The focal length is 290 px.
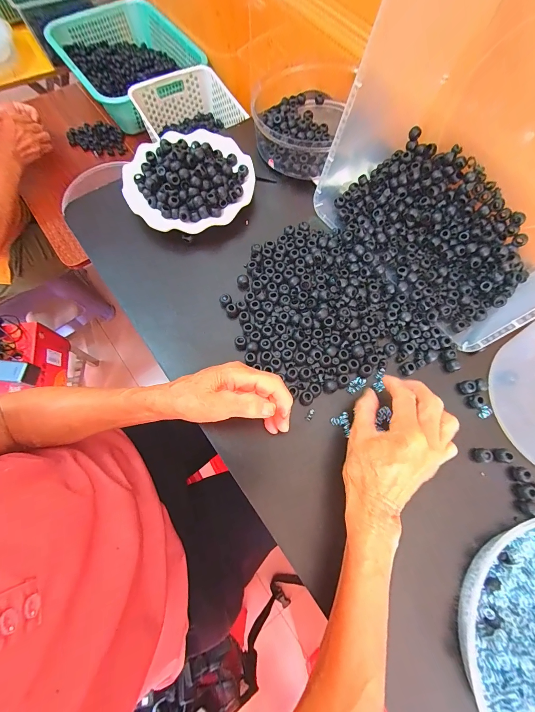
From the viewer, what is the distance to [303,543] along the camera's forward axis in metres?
0.30

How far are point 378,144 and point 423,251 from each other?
0.549 ft

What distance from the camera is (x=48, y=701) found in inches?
6.84

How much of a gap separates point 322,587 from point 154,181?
535 millimetres

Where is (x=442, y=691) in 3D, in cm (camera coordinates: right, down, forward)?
(16.3, 31.3, 26.8)

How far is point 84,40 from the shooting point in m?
0.84

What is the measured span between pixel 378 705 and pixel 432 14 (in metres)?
0.59

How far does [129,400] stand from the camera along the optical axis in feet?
0.98

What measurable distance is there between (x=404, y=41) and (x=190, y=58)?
0.86 metres

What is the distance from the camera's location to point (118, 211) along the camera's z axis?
42.1 cm

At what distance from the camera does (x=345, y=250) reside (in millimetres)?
402

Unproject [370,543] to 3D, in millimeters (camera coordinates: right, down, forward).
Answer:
(85, 155, 237)

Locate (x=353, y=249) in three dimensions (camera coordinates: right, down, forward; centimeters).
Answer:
(11.8, -14.7, 39.5)

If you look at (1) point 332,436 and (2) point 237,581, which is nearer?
(1) point 332,436

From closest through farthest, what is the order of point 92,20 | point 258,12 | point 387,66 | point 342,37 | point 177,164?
point 387,66
point 177,164
point 342,37
point 258,12
point 92,20

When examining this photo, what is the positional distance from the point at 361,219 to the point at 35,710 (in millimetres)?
531

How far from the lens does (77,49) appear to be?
2.862 feet

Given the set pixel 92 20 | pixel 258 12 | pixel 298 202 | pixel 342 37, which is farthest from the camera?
pixel 92 20

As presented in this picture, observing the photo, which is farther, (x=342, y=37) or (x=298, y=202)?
(x=342, y=37)

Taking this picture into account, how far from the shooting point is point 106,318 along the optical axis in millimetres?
1285

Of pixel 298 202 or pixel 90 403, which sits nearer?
pixel 90 403

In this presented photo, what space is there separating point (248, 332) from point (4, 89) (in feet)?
3.88

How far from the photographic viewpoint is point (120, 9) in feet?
2.79
